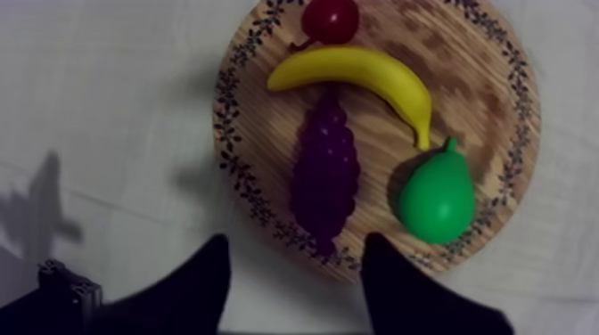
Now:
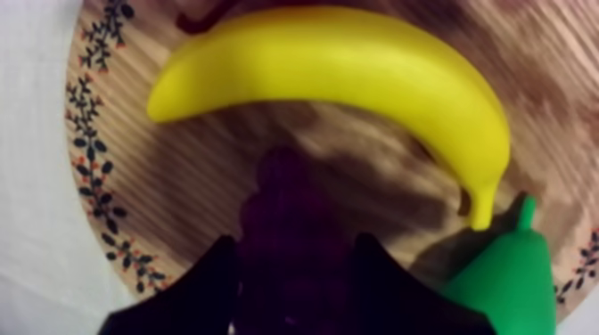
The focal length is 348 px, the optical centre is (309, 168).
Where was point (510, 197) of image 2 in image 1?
[442, 139]
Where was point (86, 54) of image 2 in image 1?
[233, 58]
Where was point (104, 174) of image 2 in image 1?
[233, 117]
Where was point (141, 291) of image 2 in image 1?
[237, 189]
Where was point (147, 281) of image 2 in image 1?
[243, 181]
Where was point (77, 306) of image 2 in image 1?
[174, 219]
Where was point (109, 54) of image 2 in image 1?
[246, 59]
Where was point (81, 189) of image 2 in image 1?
[215, 125]
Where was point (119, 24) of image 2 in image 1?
[254, 46]
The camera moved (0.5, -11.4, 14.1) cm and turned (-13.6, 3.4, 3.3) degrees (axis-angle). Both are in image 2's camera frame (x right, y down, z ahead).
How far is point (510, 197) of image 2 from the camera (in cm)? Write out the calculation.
In image 1: (442, 139)
Lens distortion: too large to triangulate
Depth ≈ 14.2 cm
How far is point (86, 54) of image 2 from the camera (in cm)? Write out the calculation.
In image 1: (233, 58)
Lens distortion: too large to triangulate
Depth ≈ 12.3 cm
